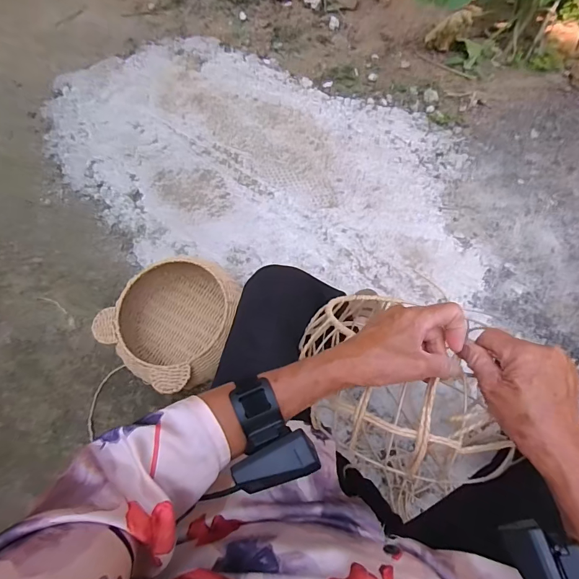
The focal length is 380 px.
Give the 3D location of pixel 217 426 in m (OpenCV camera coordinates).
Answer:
(-0.060, 0.113, 0.306)

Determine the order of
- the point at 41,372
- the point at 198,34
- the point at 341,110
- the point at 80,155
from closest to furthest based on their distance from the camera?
the point at 41,372
the point at 80,155
the point at 341,110
the point at 198,34

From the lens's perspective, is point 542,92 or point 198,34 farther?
point 198,34

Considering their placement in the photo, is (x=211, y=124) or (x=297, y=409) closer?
(x=297, y=409)

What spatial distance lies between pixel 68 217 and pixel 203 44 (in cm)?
86.4

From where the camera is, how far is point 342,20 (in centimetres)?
161.2

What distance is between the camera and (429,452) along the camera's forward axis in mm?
838

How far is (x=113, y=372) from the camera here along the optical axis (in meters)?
0.89

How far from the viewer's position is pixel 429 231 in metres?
1.12

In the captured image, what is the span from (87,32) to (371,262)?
4.790ft

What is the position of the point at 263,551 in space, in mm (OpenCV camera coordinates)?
(-21, 206, 287)

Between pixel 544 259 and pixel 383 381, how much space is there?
0.99 metres

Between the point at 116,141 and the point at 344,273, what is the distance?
84.4 centimetres

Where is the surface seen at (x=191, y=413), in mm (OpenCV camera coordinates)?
(-82, 104, 311)

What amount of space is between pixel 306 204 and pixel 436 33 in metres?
0.84

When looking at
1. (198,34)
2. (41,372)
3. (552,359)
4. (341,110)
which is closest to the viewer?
(552,359)

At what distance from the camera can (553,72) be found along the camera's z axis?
1.45 meters

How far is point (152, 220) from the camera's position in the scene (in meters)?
1.11

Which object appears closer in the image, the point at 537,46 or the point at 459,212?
the point at 459,212

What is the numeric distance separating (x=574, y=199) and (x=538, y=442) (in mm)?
1176

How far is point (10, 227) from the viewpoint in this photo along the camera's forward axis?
3.579 feet

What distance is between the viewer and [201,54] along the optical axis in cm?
147.4

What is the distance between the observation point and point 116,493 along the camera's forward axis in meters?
0.25
